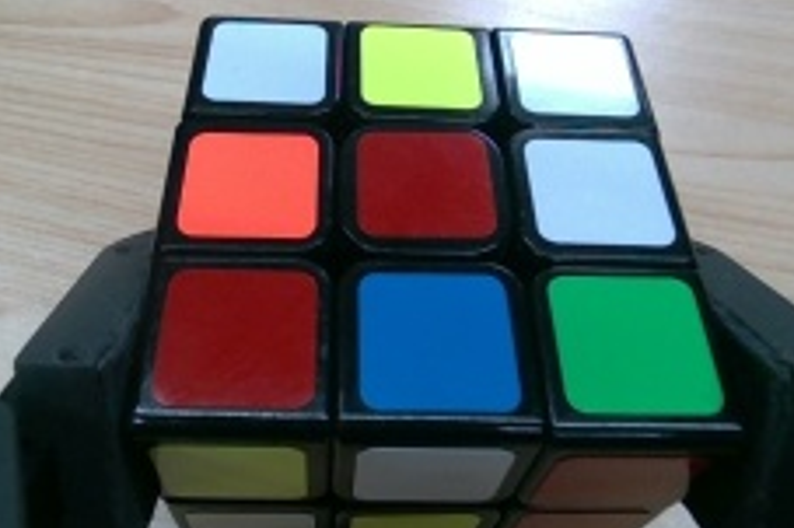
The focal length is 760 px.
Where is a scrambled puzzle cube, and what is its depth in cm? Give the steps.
Position in the image: (431, 288)
Edges: (152, 298), (704, 298)
Size in the image = 704 - 152 = 552 px
Physical size: about 5.3 cm
Distance from the camera = focal length * physical size / size in the image = 760 * 5.3 / 552 = 7.3 cm
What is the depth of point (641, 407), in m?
0.067
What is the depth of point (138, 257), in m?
0.088
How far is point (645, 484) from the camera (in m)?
0.073
